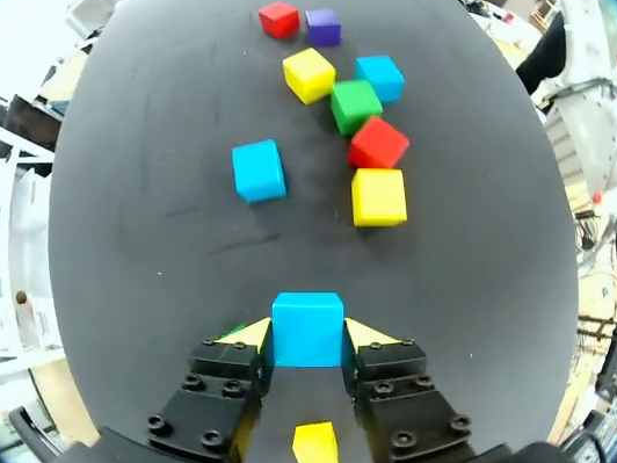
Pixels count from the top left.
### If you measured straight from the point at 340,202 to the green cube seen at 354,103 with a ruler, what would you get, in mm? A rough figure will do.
73

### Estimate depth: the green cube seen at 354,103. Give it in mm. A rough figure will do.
154

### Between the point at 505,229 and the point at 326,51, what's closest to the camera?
point at 505,229

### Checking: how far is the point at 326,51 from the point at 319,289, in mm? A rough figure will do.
222

